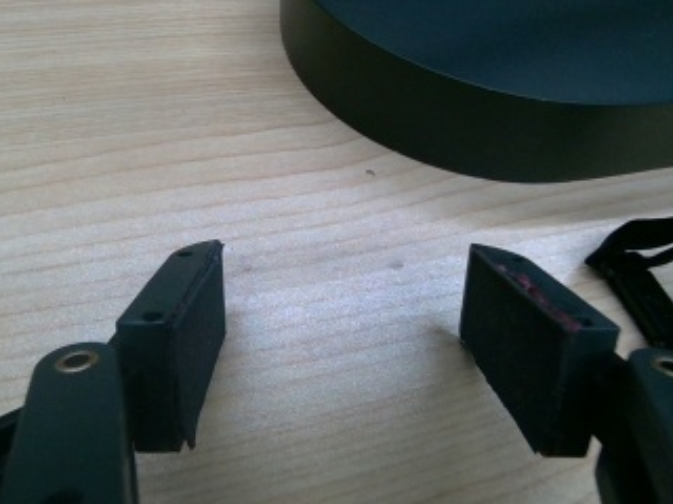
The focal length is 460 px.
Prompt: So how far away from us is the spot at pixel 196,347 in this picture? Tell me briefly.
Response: Estimated at 7.4 cm.

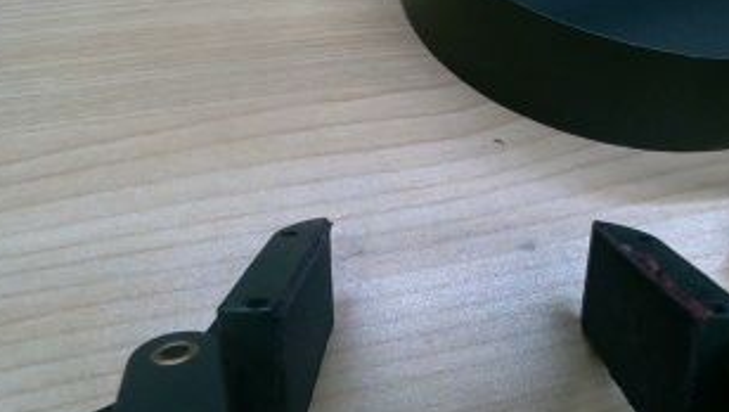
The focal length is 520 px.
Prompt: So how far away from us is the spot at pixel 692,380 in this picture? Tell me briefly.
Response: Estimated at 6.2 cm.

